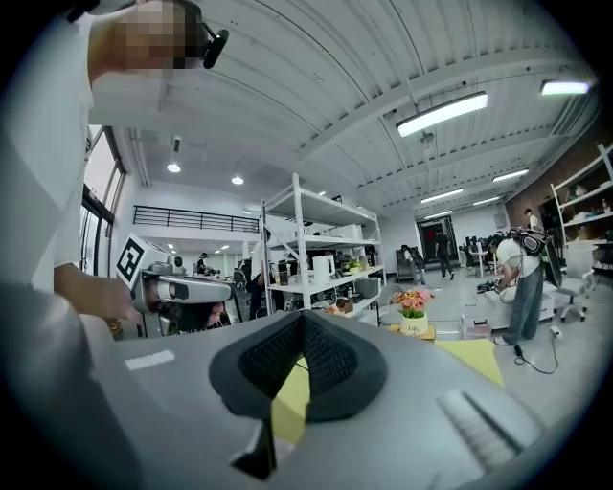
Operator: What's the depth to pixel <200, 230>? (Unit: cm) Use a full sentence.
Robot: Along the camera's viewing axis, pixel <200, 230> is 575.1 cm out.
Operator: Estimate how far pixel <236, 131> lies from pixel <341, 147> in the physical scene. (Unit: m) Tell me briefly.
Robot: Straight-line distance, pixel <341, 147> to pixel <236, 131>: 1.566 m.
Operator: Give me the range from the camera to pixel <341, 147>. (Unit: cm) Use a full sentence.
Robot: From where the picture was taken, pixel <341, 147> is about 204.5 cm away.
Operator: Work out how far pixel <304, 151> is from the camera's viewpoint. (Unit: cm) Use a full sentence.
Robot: The distance from the camera to pixel <304, 151> is 197.0 cm.
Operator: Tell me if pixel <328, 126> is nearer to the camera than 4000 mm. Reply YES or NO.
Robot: YES
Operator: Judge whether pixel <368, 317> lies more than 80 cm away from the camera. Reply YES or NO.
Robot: YES
